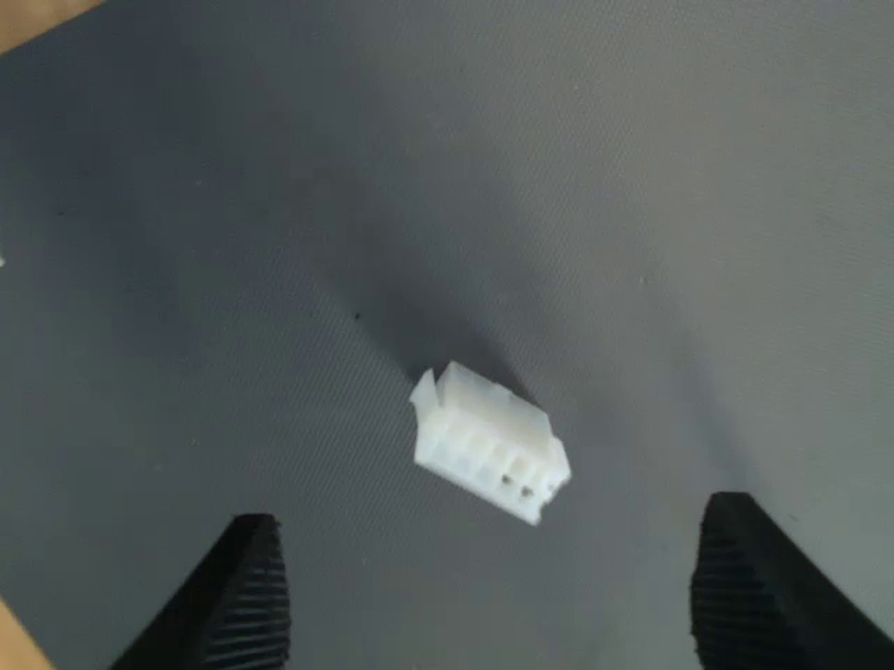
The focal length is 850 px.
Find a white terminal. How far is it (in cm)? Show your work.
Location: (491, 441)
Opposite edges: (409, 398), (567, 482)
Size in pixels = √((567 - 409)² + (482 - 398)²) = 179 px
Physical size ≈ 3.2 cm
Depth = focal length × physical size / size in pixels = 850 × 3.2 / 179 = 15.2 cm
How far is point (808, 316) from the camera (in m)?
0.16
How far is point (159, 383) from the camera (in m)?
0.17
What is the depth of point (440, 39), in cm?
14.4
